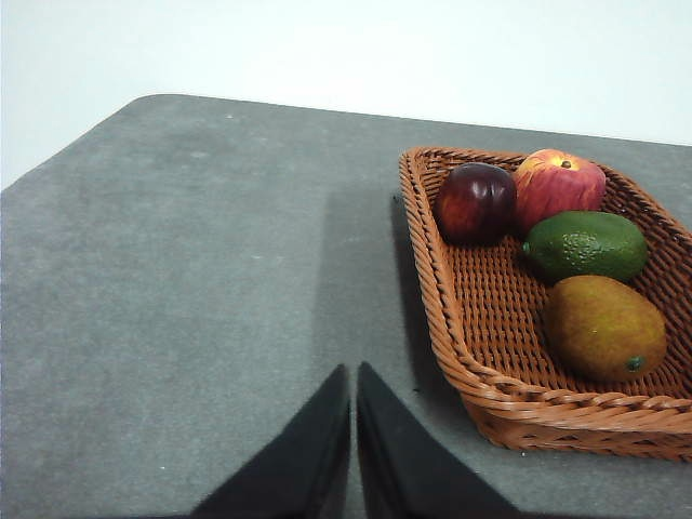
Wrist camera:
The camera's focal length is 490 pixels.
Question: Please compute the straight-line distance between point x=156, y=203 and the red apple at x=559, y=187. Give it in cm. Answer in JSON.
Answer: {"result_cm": 32.7}

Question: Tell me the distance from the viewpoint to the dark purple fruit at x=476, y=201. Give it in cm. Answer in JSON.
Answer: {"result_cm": 36.6}

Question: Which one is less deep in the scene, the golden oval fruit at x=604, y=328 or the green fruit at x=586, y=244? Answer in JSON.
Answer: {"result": "golden oval fruit"}

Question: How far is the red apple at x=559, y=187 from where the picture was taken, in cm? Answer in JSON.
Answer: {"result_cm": 36.6}

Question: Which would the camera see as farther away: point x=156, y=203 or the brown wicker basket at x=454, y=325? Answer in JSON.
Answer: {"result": "point x=156, y=203"}

